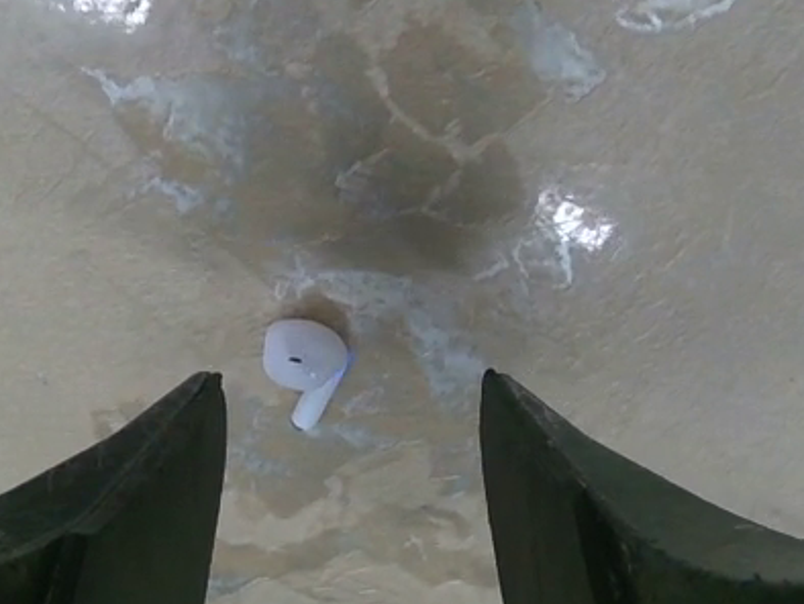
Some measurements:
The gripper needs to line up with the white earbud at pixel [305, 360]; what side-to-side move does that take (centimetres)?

Left by 1.1 cm

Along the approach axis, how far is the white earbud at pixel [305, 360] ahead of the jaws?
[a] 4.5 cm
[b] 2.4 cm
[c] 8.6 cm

[b]

